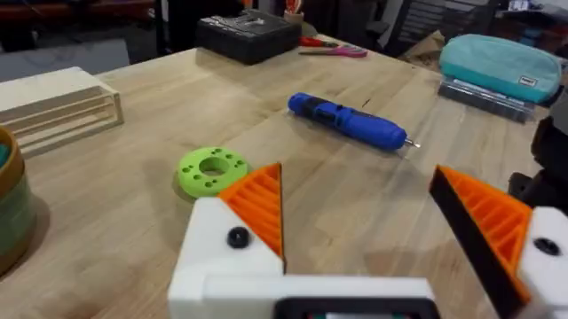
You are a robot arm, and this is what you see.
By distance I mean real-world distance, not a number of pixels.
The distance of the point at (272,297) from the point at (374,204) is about 34.6 cm.
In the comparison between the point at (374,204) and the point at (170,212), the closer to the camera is the point at (170,212).
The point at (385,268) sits 34.5 cm from the camera.
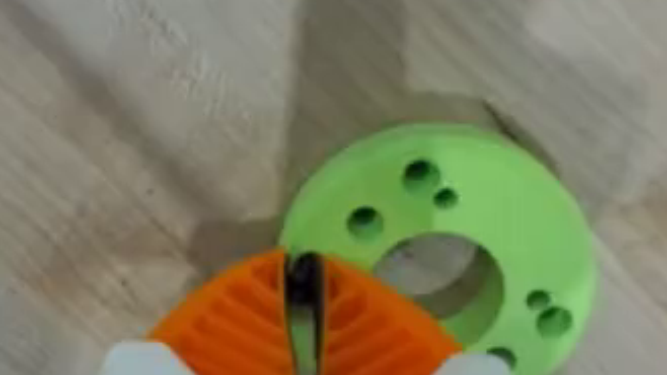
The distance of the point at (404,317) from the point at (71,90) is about 10.8 cm.
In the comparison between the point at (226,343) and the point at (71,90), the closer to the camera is the point at (226,343).
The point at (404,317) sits 17.4 cm from the camera.
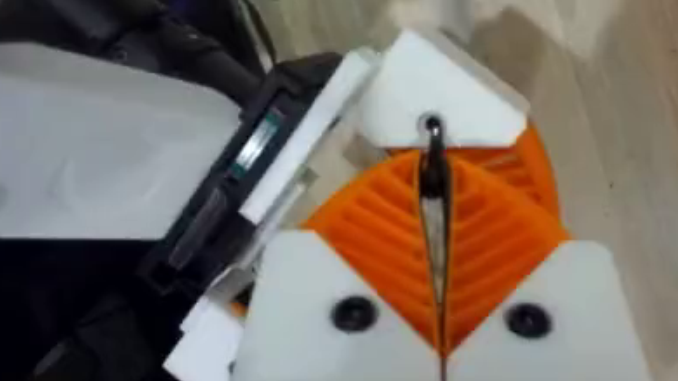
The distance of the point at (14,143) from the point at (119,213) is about 4.5 cm.
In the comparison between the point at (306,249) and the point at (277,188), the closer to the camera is the point at (306,249).
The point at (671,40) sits 32.4 cm from the camera.
